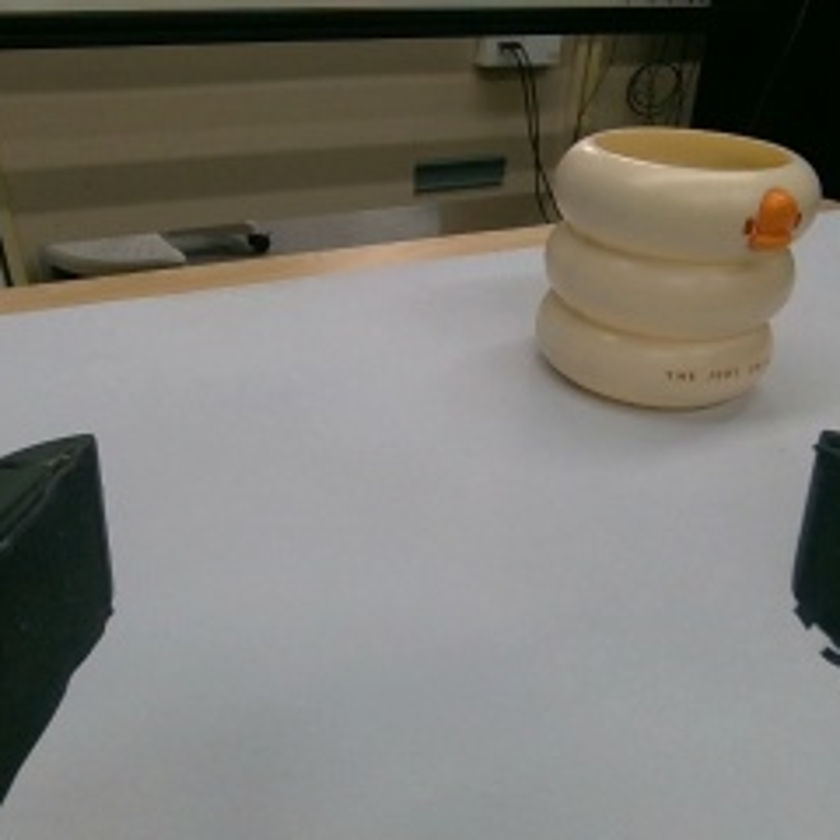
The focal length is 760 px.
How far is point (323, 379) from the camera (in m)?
0.344
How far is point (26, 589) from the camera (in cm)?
7.4
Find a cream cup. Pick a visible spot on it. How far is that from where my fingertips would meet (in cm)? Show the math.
Where the fingertips would meet: at (434, 470), depth ~ 11.4 cm
Cream cup: at (680, 194), depth ~ 27.4 cm
Ahead = object depth - fingertip depth = 27.4 - 11.4 = 16.0 cm
Right of the fingertips ~ 10.3 cm
Down from the fingertips ~ -8.9 cm
Total distance = sqrt(ahead**2 + right**2 + down**2) = sqrt(16.0**2 + 10.3**2 + (-8.9)**2) = 21.0 cm
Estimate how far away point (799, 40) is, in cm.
128.4
